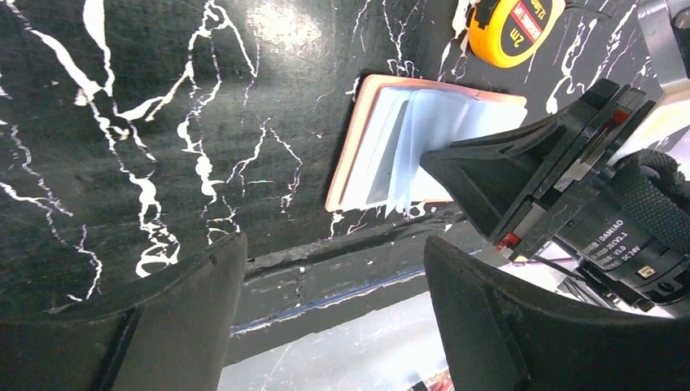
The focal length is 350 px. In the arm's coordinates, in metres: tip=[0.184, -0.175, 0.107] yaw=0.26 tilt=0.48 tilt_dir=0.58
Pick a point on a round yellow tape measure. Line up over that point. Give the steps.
Round yellow tape measure: pixel (511, 24)
Where the gripper would land: (266, 137)
Error right in the image ≈ 0.153 m
Error up in the image ≈ 0.051 m
Image right, in the arm's axes = (cos(yaw), sin(yaw)) = (cos(0.26), sin(0.26)) = (0.966, 0.257)
Image up, in the arm's axes = (-sin(yaw), cos(yaw)) = (-0.257, 0.966)
Move = error right * image right + error up * image up = 0.153 * (0.966, 0.257) + 0.051 * (-0.257, 0.966) = (0.135, 0.089) m
Target = tip + move = (0.184, -0.175) + (0.135, 0.089) = (0.319, -0.086) m
Distance to move = sqrt(0.135^2 + 0.089^2) = 0.162 m
Lined up before the move (within 0.02 m)? 0.162 >= 0.02, so no
